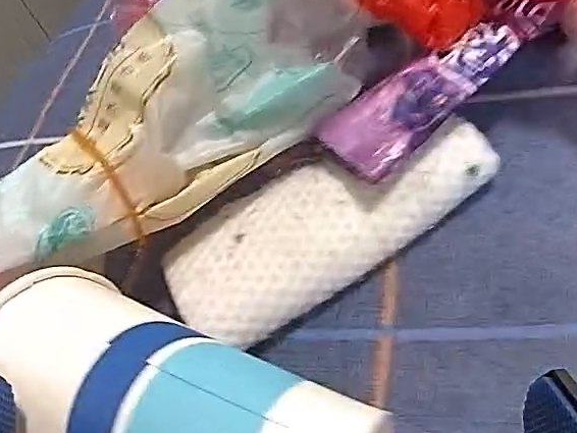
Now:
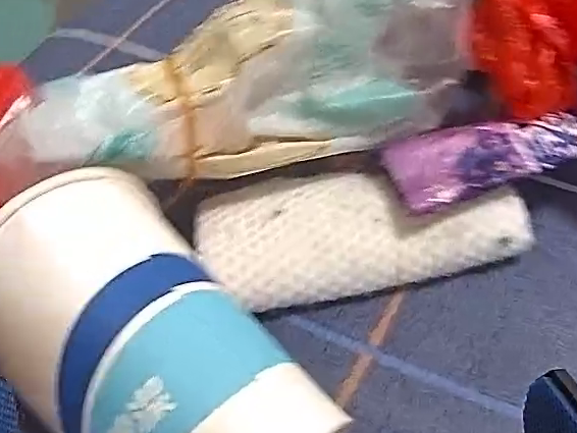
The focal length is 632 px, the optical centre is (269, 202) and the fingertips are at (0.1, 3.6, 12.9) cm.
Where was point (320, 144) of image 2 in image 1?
[253, 153]
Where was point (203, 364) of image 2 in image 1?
[210, 425]
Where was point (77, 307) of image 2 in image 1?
[64, 414]
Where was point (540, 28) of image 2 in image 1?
out of view
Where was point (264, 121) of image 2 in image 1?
[191, 153]
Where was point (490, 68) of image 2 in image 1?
[388, 14]
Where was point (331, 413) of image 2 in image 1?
[364, 415]
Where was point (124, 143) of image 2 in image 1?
[62, 227]
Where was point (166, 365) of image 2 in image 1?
out of view
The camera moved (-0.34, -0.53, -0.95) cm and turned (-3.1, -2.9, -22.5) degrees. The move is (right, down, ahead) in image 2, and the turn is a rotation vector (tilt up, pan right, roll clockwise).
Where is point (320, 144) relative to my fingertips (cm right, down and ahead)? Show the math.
Same point in image 1: (253, 153)
Lens distortion: small
Without the rotation = (253, 153) rotated by (3.1, 2.9, 22.5) degrees = (311, 123)
Parallax in y = 123 - 144 = -21 px
Pixels from centre = 123 - 202 = -79 px
Depth = (focal length * move down - pixels from centre * move ahead) / parallax = (632 * (-0.53) - (-79) * (-0.95)) / (-21) = (-334.96 - 75.05) / (-21) = -410.01 / (-21) = 19.5 cm
Right of the camera = (x - centre x) * depth / focal length = (320 - 269) * 19.5 / 632 = 1.6 cm
Down from the camera = (y - centre y) * depth / focal length = (144 - 202) * 19.5 / 632 = -1.8 cm
From the fingertips = (right, down, depth) - fingertips = (1.6, -1.8, 19.5) - (0.1, 3.6, 12.9) = (1.5, -5.4, 6.6) cm
If I closed now, would that point be between the fingertips? no
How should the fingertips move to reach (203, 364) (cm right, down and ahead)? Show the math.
Same point in image 1: (210, 425)
Lens distortion: too large to triangulate
Depth by eye ≈ 12.6 cm
Right of the camera = (x - centre x) * depth / focal length = (203 - 269) * 12.6 / 632 = -1.3 cm
Down from the camera = (y - centre y) * depth / focal length = (364 - 202) * 12.6 / 632 = 3.2 cm
From the fingertips = (right, down, depth) - fingertips = (-1.3, 3.2, 12.6) - (0.1, 3.6, 12.9) = (-1.4, -0.4, -0.3) cm
If I closed now, would that point be between the fingertips? yes
